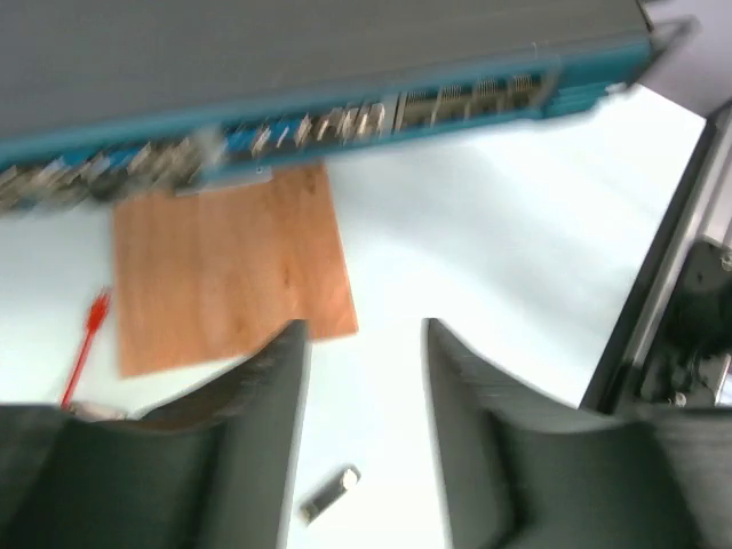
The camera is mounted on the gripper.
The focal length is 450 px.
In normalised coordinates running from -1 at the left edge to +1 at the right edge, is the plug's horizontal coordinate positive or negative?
Negative.
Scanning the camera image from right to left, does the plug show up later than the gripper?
Yes.
